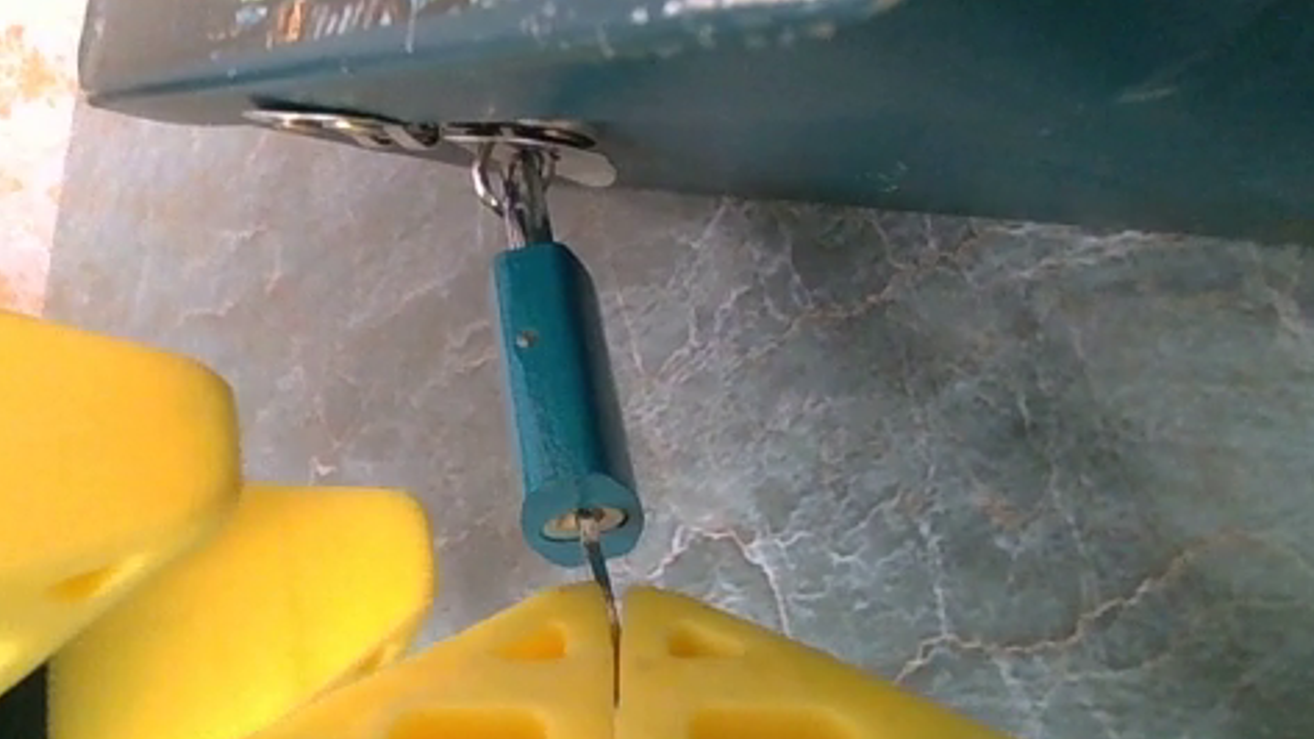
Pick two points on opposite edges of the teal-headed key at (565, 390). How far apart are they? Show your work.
Physical size ≈ 2.5 cm
Edge pixels: (547, 241), (580, 509)
Size in pixels = √((580 - 547)² + (509 - 241)²) = 270 px
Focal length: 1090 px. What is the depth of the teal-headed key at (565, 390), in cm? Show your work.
Depth = focal length × physical size / size in pixels = 1090 × 2.5 / 270 = 10.1 cm
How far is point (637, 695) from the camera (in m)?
0.072
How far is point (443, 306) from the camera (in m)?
0.218
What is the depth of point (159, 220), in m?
0.424
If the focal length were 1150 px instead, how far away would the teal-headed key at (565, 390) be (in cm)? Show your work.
Depth = focal length × physical size / size in pixels = 1150 × 2.5 / 270 = 10.6 cm
